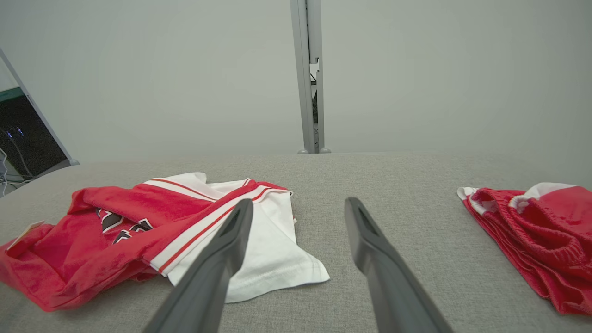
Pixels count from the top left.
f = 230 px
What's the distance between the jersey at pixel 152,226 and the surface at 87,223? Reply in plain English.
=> The vector from the jersey at pixel 152,226 to the surface at 87,223 has a length of 9.7 centimeters.
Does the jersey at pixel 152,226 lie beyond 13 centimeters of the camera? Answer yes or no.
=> Yes.
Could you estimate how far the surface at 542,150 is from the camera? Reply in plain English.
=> From the lens, the surface at 542,150 is about 62.8 centimeters away.
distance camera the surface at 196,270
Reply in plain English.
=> Measured from the camera, the surface at 196,270 is 6.8 centimeters away.
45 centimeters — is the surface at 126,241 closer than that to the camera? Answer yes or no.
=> Yes.
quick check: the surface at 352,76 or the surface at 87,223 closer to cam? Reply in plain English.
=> From the camera's viewpoint, the closer of the surface at 352,76 and the surface at 87,223 is the surface at 87,223.
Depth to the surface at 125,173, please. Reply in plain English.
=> The estimated depth of the surface at 125,173 from the camera is 45.3 centimeters.
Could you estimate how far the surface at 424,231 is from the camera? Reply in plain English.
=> Seen from the camera, the surface at 424,231 lies at a depth of 24.6 centimeters.
